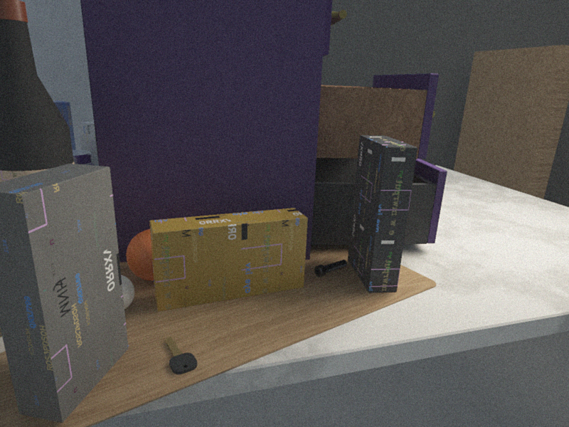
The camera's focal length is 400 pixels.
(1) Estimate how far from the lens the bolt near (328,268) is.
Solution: ~519 mm.
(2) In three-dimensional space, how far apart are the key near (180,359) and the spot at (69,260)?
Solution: ~135 mm.
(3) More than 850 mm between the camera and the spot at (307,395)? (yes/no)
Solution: Yes.
